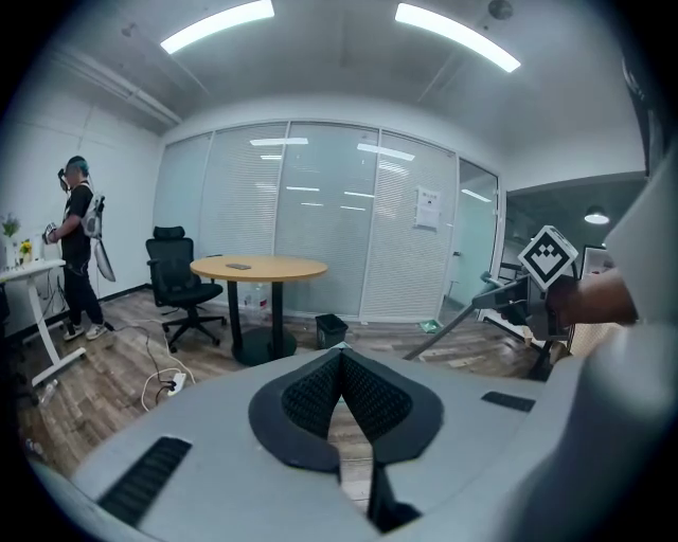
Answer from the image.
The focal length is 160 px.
Q: What is the depth value of point (380, 337)?
A: approx. 5.2 feet
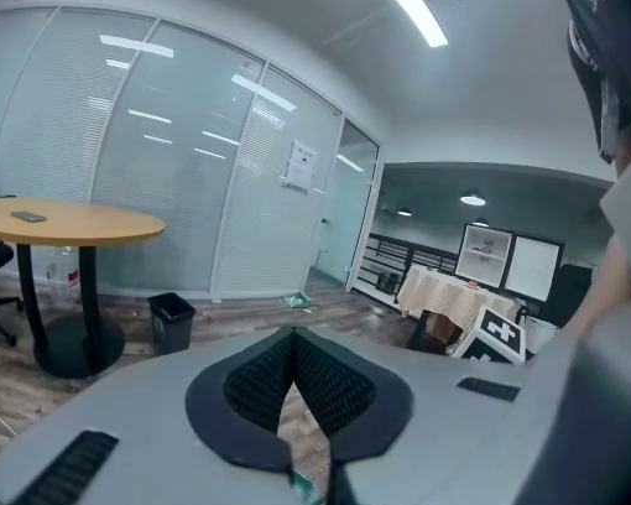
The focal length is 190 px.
Q: What is the depth value of point (280, 272)?
A: approx. 6.7 feet
